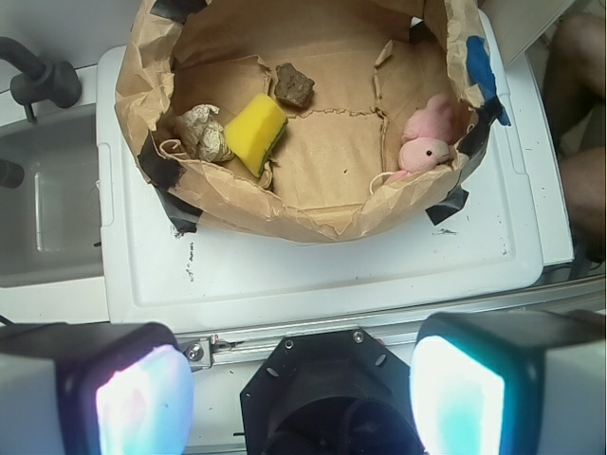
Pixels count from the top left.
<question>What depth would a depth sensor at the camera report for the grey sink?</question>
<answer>37.2 centimetres</answer>
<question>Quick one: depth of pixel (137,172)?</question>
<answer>29.7 centimetres</answer>
